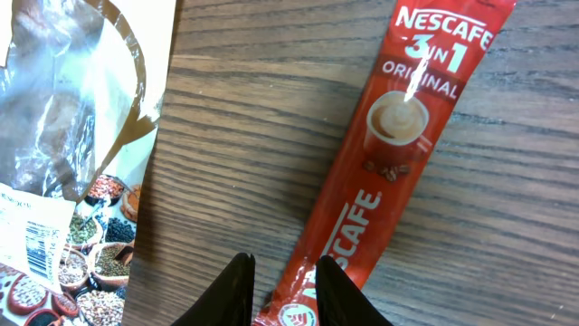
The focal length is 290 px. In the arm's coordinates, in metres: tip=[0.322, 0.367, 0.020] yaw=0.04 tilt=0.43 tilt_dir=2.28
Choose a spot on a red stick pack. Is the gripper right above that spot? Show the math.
Red stick pack: at (443, 31)
Where the gripper would land: (300, 248)
Gap right in the picture ~ 0.046 m
Gap up in the picture ~ 0.075 m
Picture right, in the arm's axes = (cos(yaw), sin(yaw)) = (cos(0.04), sin(0.04)) = (0.999, 0.040)
Picture up, in the arm's axes = (-sin(yaw), cos(yaw)) = (-0.040, 0.999)
Move = gap right * picture right + gap up * picture up = 0.046 * (0.999, 0.040) + 0.075 * (-0.040, 0.999) = (0.043, 0.077) m
New position = tip + move = (0.322, 0.367) + (0.043, 0.077) = (0.365, 0.444) m
Distance to move = sqrt(0.043**2 + 0.077**2) = 0.088 m
Lined up (within 0.02 m)? 0.088 >= 0.02, so no
